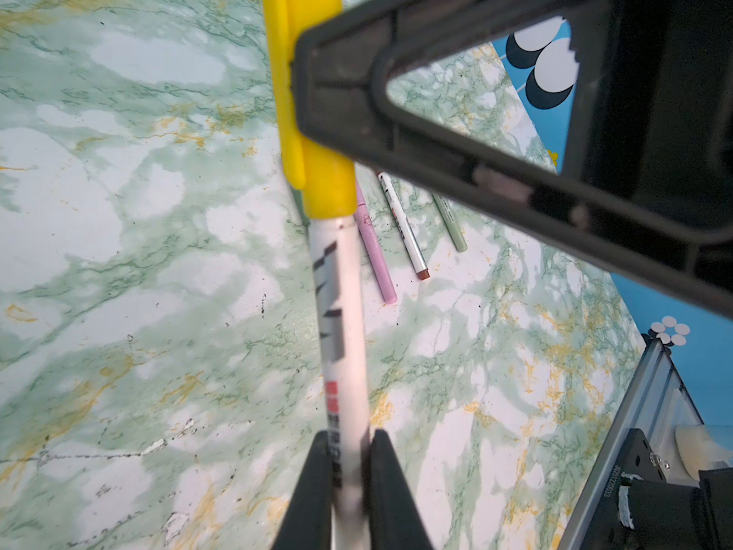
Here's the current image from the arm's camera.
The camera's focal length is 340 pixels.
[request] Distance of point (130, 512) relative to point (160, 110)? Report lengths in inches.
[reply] approx 8.5 in
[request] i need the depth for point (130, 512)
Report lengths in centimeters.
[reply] About 16.2 cm.
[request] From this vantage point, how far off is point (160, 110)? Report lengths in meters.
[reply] I'd estimate 0.217 m.
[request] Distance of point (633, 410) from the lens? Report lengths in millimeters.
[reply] I'd estimate 469 mm.
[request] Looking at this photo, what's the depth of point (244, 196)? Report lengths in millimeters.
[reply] 237 mm from the camera.
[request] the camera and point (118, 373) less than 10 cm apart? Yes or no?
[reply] No.
